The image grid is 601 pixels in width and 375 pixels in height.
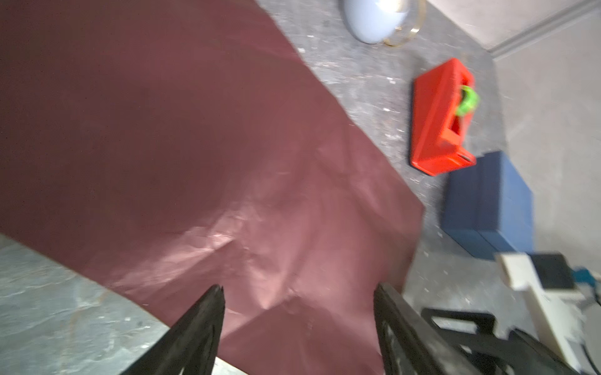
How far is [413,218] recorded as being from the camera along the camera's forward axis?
0.318 metres

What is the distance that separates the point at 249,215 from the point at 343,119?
0.165 m

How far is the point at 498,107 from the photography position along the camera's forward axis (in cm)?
56.2

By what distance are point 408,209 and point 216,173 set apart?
0.273 m

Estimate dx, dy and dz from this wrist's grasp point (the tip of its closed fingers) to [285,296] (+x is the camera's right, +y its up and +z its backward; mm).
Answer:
(-13, -56, -110)

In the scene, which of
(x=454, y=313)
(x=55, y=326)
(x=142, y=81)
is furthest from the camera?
(x=454, y=313)

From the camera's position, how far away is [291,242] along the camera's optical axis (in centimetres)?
21.4

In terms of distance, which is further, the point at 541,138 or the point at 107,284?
the point at 541,138

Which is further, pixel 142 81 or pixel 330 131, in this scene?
pixel 330 131

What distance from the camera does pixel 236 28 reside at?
0.705 ft

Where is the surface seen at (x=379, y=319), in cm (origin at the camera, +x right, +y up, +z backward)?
(3.4, -5.8, -9.1)

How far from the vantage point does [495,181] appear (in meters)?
0.319

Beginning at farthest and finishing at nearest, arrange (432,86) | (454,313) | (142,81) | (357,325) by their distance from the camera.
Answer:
(432,86)
(454,313)
(357,325)
(142,81)

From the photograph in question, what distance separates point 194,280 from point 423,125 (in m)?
0.348

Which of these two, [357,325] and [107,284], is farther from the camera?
[357,325]

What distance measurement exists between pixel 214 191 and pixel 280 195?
6.3cm

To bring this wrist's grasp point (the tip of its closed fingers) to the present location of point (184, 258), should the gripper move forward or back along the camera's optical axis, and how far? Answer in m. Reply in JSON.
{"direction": "forward", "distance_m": 0.073}

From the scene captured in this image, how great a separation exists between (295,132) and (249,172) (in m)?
0.068

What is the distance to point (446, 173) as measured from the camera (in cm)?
38.4

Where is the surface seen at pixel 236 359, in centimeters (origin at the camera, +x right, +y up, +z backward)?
(-5.4, -14.3, -17.6)

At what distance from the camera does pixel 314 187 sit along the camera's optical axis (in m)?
0.237

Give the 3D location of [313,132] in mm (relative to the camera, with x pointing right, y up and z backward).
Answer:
(16, 51, -246)

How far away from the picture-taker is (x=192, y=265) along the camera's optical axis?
6.67 inches

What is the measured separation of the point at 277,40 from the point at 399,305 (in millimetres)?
256

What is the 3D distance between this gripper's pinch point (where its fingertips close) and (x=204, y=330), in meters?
0.038

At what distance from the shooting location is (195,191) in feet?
0.581

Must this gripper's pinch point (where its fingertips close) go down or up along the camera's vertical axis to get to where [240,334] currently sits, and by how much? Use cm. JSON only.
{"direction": "down", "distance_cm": 7.4}
